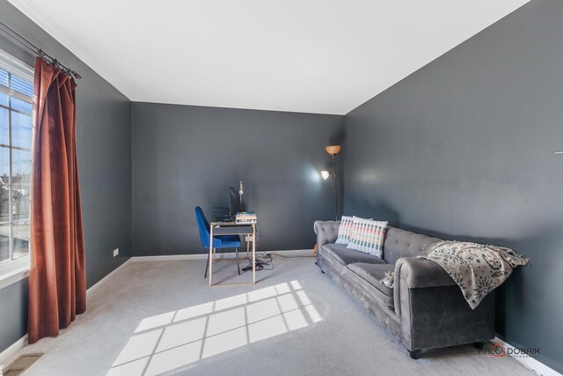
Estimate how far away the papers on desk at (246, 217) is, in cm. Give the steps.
Edge pixels: (235, 218), (257, 218)
True span ≈ 30.2 cm
Apparent span = 257 − 235 = 22 px
Focal length ≈ 260 px
Distance from the camera = focal length × true span ÷ apparent span = 260 × 30.2 ÷ 22 = 356.9 cm
